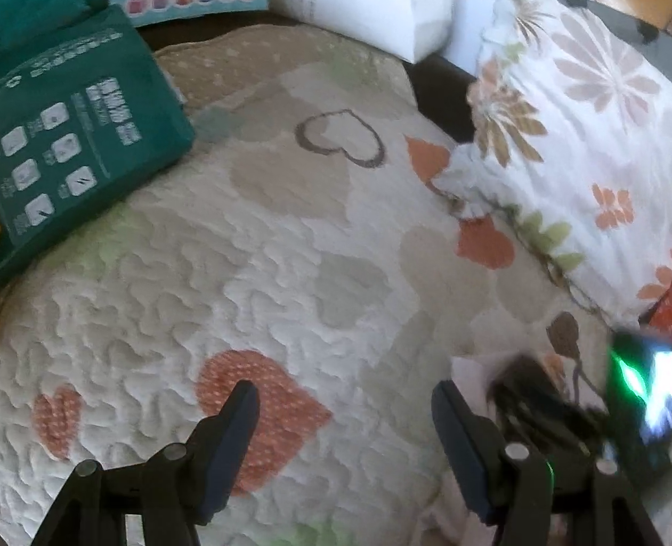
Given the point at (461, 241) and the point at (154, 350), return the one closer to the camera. Closer: the point at (154, 350)
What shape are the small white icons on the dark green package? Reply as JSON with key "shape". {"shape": "roughly square"}
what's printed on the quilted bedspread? hearts, some orange-red
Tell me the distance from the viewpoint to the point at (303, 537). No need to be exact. Roughly 14cm.
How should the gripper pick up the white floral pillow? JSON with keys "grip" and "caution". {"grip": "pinch a fold of fabric near an edge or corner", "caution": "it is soft and will deform, so lift slowly"}
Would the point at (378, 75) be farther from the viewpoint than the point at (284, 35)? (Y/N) Y.
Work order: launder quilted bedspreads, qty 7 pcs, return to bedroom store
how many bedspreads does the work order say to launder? 7 pcs
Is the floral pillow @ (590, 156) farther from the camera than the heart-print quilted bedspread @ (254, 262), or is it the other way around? I'd go with the floral pillow.
